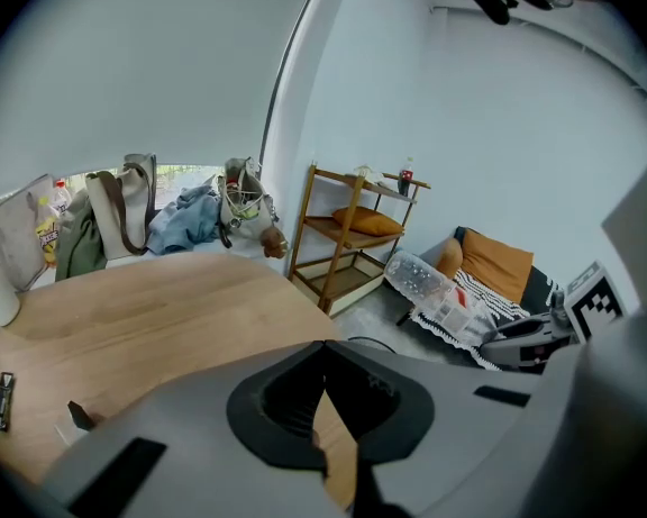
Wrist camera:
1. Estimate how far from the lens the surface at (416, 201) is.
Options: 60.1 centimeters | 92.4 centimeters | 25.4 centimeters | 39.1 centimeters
92.4 centimeters
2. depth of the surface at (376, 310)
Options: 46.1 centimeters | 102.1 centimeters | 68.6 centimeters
102.1 centimeters
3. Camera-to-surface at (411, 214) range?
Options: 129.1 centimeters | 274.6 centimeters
129.1 centimeters
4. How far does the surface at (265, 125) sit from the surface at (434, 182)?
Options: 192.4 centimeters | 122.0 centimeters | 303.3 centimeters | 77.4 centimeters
122.0 centimeters
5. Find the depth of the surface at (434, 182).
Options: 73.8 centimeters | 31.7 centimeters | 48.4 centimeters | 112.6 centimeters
112.6 centimeters
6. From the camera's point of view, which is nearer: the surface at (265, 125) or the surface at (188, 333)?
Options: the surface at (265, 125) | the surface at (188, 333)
the surface at (188, 333)
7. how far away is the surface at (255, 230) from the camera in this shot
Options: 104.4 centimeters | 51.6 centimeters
51.6 centimeters
